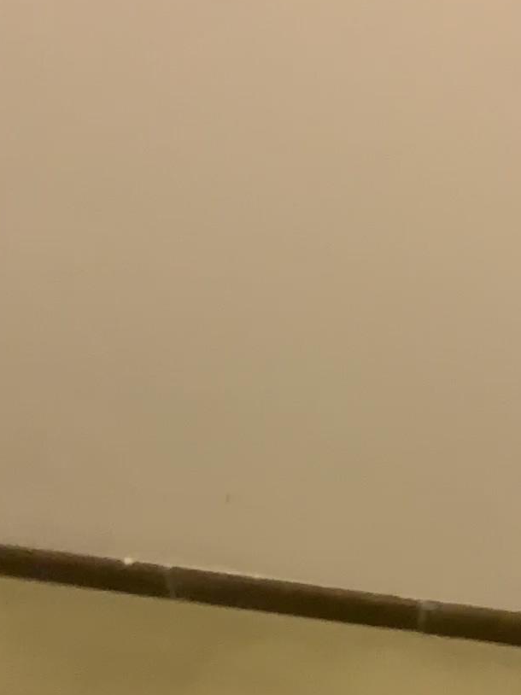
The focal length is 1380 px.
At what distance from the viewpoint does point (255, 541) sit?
4.17 feet

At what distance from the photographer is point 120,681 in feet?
4.36

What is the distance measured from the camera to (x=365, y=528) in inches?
48.0

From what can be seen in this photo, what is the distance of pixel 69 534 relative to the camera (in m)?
1.33

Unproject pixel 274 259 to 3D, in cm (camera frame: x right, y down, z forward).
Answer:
(1, -6, 96)

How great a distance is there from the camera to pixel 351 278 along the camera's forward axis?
96 centimetres

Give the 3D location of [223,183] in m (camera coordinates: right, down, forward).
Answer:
(-0.02, -0.11, 0.91)

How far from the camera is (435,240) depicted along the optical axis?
2.99 ft

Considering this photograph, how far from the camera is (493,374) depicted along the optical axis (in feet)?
3.32

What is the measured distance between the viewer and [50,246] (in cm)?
99

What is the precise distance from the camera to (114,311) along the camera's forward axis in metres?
1.04
